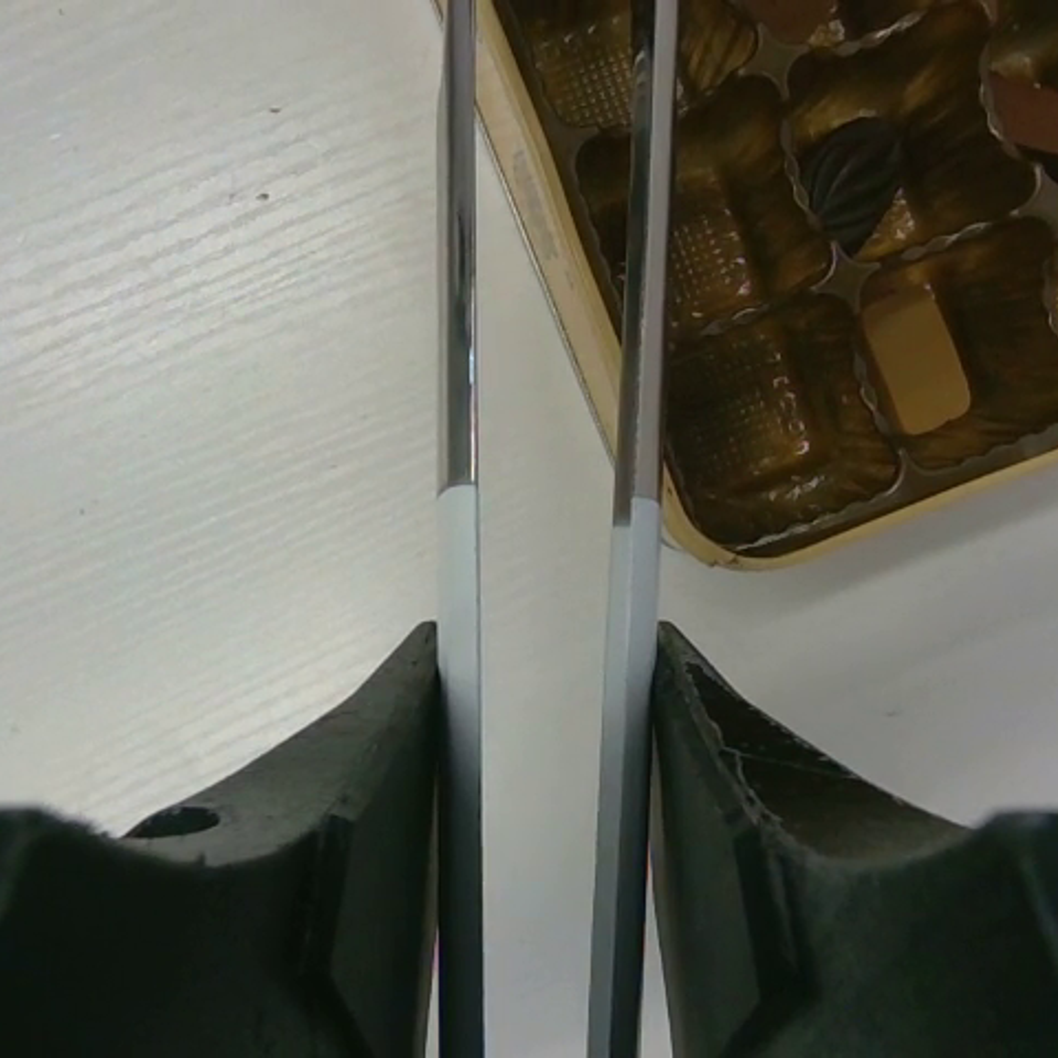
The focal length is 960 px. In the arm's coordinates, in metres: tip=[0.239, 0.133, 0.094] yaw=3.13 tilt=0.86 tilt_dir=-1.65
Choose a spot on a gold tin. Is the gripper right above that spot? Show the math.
Gold tin: pixel (776, 419)
Going straight down, the gripper lands at: (524, 589)
Offset right in the picture ≈ 0.061 m
Offset up in the picture ≈ 0.042 m
Picture right, in the arm's axes = (cos(yaw), sin(yaw)) = (cos(3.13), sin(3.13)) = (-1.000, 0.012)
Picture up, in the arm's axes = (-sin(yaw), cos(yaw)) = (-0.012, -1.000)
Move = offset right × picture right + offset up × picture up = 0.061 × (-1.000, 0.012) + 0.042 × (-0.012, -1.000) = (-0.062, -0.041) m
New position = tip + move = (0.239, 0.133) + (-0.062, -0.041) = (0.177, 0.092) m
Distance to move = √((-0.062)² + (-0.041)²) = 0.074 m
Lined up (within 0.02 m)? 0.074 ≥ 0.02, so no
